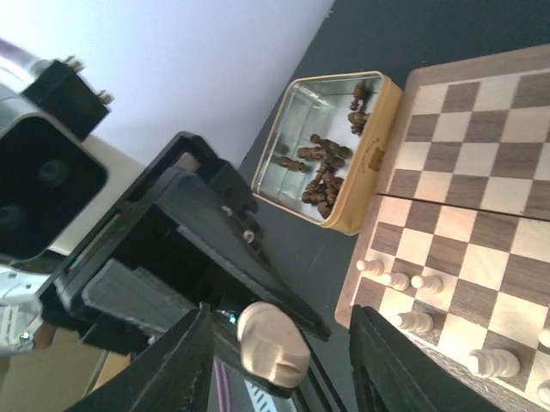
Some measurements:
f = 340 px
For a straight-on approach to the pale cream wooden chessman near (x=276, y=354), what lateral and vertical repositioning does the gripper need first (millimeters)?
1 millimeter to the left; 8 millimeters down
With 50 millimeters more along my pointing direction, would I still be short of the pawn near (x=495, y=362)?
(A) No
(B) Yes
B
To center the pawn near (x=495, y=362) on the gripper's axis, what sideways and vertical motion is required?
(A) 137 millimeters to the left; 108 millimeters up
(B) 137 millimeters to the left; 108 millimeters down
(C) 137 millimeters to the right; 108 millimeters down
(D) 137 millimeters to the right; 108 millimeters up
C
